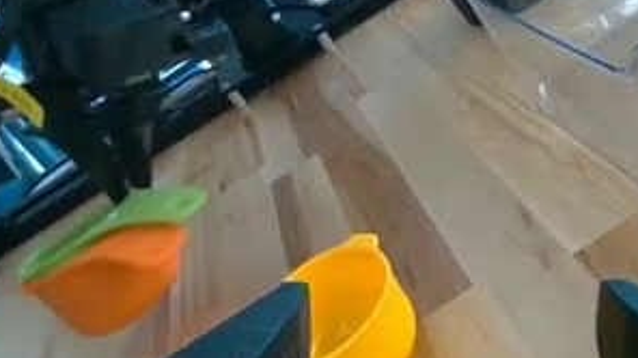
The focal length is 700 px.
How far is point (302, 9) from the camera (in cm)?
74.0
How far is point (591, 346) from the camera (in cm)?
26.9
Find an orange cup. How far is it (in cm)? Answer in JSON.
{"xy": [104, 287], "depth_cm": 39.0}
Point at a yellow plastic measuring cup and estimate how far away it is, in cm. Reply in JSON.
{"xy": [337, 277], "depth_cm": 33.6}
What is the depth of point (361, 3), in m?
0.731
